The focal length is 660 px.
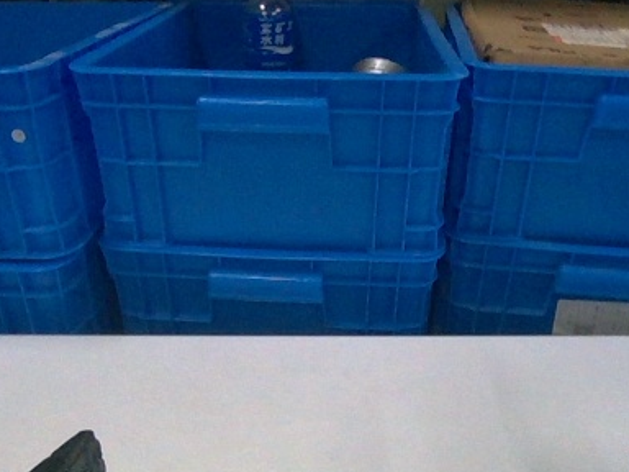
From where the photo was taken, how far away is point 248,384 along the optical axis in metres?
0.51

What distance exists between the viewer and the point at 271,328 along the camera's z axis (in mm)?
630

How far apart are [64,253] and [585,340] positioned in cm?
45.4

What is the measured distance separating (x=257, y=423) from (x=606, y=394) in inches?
10.55

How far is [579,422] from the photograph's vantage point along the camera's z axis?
47.0cm

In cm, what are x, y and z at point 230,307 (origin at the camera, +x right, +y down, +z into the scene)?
(-8.0, 6.8, 62.1)

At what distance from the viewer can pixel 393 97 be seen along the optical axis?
527 millimetres

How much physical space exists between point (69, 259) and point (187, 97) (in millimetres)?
176

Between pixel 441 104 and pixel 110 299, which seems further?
pixel 110 299

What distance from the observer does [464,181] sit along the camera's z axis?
0.61 metres

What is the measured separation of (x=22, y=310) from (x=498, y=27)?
1.862 feet

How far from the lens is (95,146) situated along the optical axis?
56.6cm

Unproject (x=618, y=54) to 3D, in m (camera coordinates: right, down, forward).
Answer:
(0.293, -0.174, 0.650)

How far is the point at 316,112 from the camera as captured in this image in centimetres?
52.1

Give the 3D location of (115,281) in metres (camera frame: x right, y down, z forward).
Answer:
(-0.188, 0.043, 0.626)

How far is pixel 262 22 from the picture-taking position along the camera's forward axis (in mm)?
819

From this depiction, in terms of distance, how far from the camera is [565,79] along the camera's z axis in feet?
1.80

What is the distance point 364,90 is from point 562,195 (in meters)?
0.21

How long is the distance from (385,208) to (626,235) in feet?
0.75
